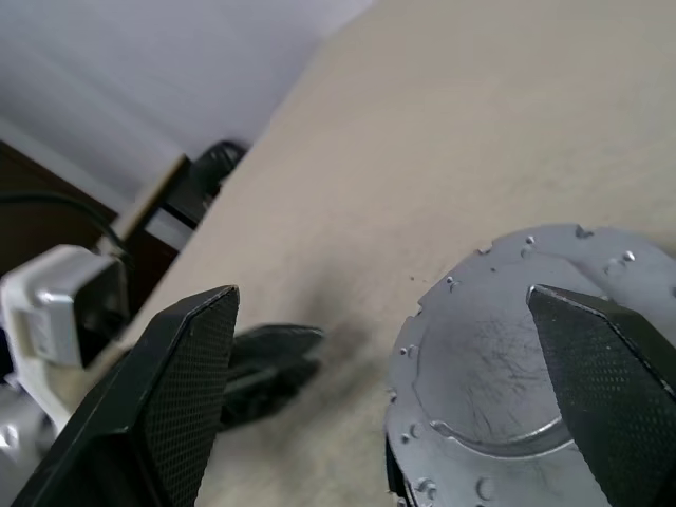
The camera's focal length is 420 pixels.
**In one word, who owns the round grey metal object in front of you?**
Unknown

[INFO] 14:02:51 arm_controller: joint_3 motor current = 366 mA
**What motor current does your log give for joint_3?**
The log gives a motor current of 366 mA for joint_3.

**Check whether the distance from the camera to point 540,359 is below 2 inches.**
No

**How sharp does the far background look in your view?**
Blurry and out of focus.

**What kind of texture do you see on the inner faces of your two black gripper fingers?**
They are covered in a fine grid of small raised or dimpled marks.

